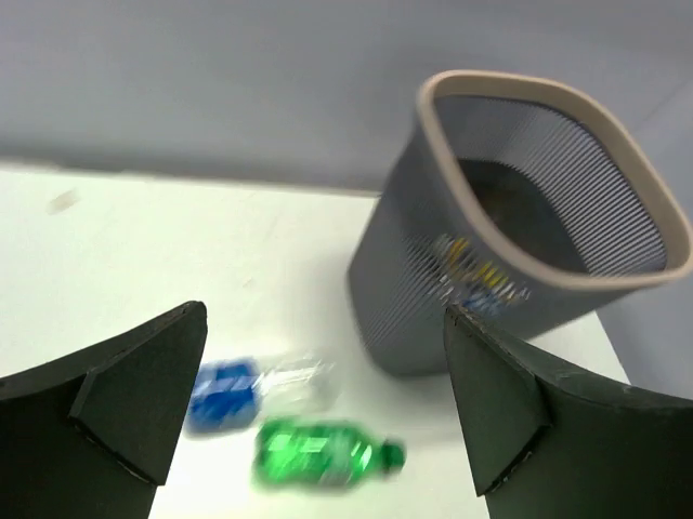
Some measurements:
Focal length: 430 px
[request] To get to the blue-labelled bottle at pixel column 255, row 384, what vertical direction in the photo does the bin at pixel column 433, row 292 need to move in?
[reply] down
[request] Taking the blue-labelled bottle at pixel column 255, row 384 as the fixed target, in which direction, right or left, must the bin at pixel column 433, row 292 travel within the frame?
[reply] left
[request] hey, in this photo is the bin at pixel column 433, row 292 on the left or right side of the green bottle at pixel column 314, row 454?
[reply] right
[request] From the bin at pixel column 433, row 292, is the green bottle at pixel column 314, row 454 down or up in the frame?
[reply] down
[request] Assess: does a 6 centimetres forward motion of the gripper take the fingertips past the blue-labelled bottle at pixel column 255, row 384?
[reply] No.
